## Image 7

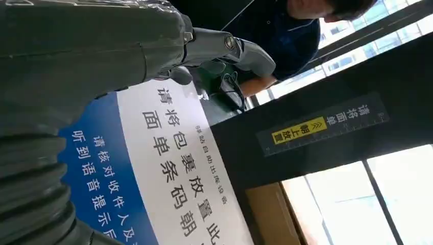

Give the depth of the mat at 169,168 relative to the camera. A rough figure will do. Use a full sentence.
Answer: The depth at the mat at 169,168 is 0.32 m.
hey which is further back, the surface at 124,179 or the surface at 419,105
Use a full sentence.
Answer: Of the surface at 124,179 and the surface at 419,105, the one with the larger depth is the surface at 419,105.
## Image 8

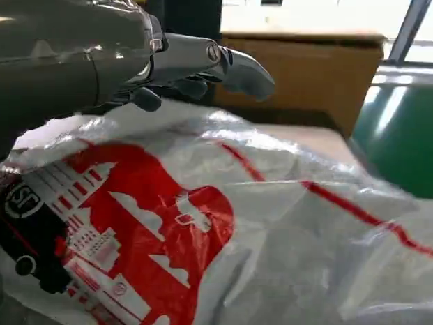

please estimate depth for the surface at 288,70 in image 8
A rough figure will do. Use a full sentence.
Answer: The surface at 288,70 in image 8 is at a depth of 0.37 m.
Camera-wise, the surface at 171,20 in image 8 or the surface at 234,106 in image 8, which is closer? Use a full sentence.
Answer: Out of the surface at 171,20 in image 8 and the surface at 234,106 in image 8, closest to the camera is the surface at 171,20 in image 8.
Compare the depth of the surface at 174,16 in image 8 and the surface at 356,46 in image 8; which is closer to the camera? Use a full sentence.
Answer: When the surface at 174,16 in image 8 and the surface at 356,46 in image 8 are compared by distance to the camera, the closer is the surface at 174,16 in image 8.
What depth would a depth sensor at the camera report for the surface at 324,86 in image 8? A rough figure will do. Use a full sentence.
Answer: The surface at 324,86 in image 8 has a depth from the camera of 0.38 m.
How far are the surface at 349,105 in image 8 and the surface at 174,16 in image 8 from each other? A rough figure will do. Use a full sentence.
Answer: From the surface at 349,105 in image 8 to the surface at 174,16 in image 8 it is 0.26 m.
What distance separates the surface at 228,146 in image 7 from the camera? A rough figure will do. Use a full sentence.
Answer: Measured from the camera, the surface at 228,146 in image 7 is 0.45 m away.
